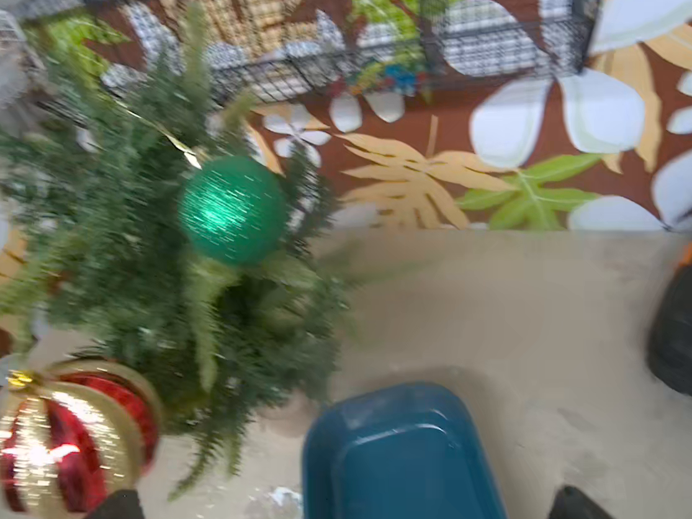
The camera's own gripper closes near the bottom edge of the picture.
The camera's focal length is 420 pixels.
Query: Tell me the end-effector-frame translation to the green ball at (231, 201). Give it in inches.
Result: Move the gripper 2.3 inches left, 0.9 inches up and 5.7 inches forward.
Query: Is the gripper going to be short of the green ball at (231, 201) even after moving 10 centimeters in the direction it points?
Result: yes
